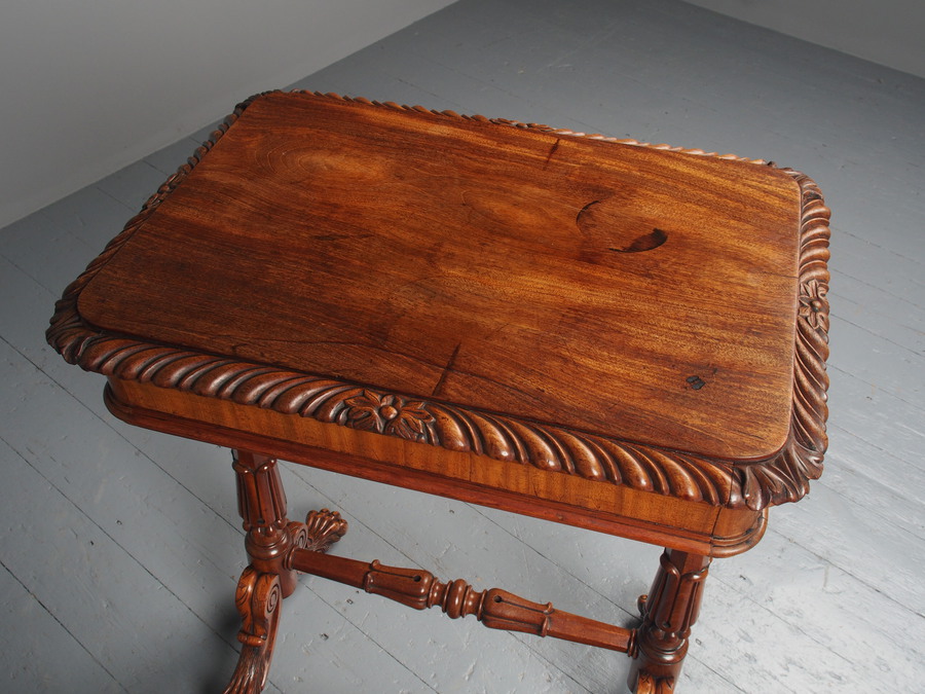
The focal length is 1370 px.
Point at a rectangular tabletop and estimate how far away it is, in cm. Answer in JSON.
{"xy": [474, 308], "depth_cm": 124.8}
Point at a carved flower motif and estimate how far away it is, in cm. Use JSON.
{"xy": [387, 415], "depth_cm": 114.8}
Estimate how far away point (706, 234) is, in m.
1.343
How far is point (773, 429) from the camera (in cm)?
113.6
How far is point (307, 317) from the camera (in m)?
1.231
